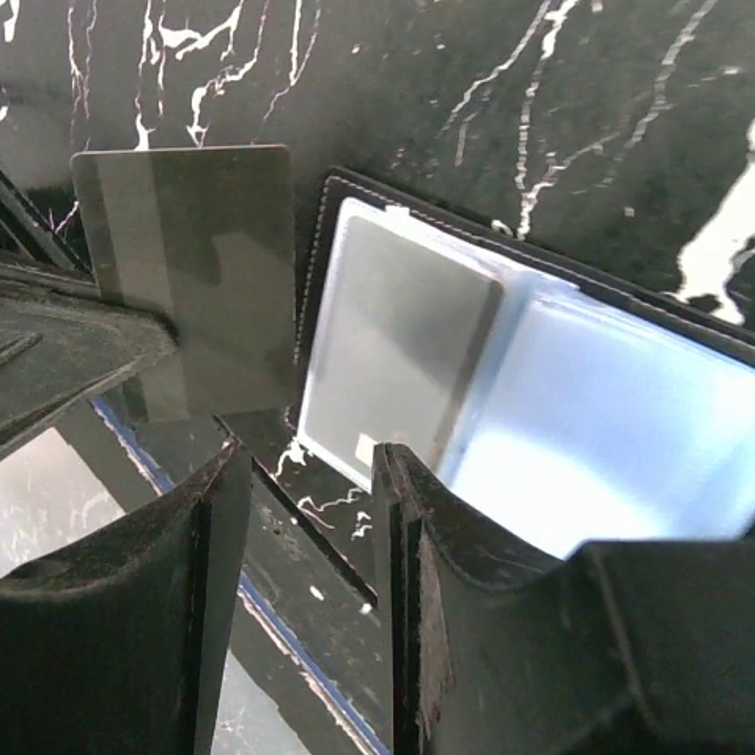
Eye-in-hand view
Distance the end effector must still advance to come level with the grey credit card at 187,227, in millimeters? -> Approx. 53 mm.
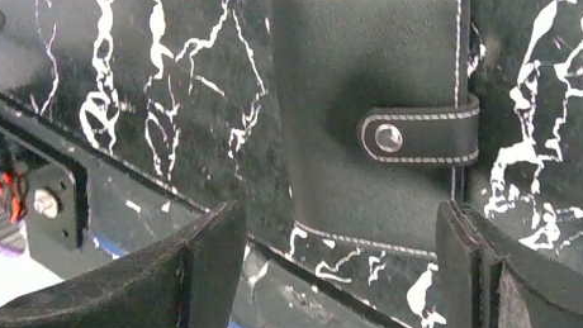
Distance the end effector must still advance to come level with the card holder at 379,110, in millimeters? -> Approx. 41 mm.
